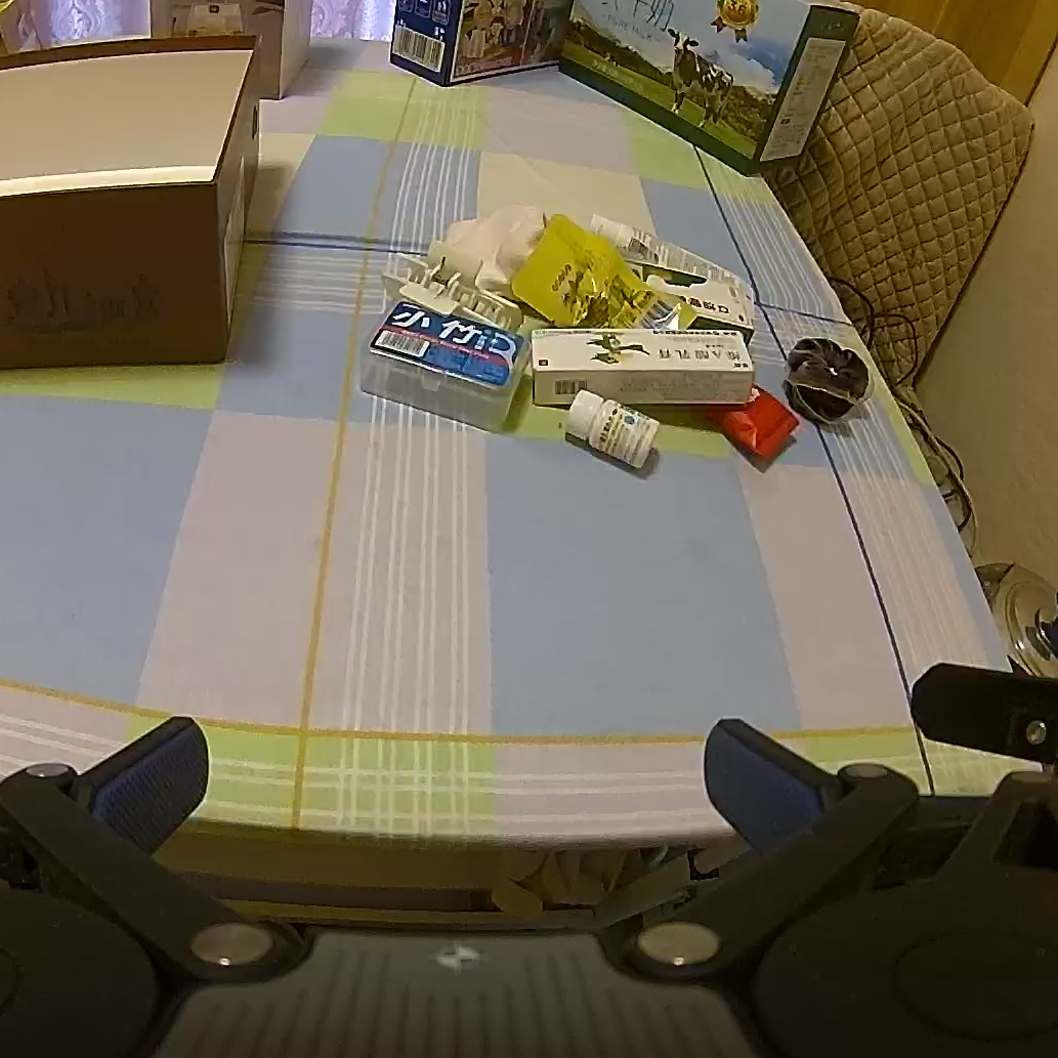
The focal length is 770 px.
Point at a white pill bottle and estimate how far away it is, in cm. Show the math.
Location: (612, 427)
Edge pixels: (567, 409), (652, 449)
Apparent span = sqrt((652 - 567)^2 + (449 - 409)^2) = 94 px
Physical span ≈ 4.8 cm
Depth = focal length * physical span / apparent span = 770 * 4.8 / 94 = 39.3 cm
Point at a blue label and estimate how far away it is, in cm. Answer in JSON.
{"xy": [440, 363], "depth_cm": 37.6}
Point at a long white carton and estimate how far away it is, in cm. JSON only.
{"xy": [640, 369], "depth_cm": 38.8}
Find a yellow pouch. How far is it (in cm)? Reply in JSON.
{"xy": [582, 280], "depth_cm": 42.5}
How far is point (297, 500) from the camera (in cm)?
34.8
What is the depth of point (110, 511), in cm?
32.7
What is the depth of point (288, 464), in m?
0.360
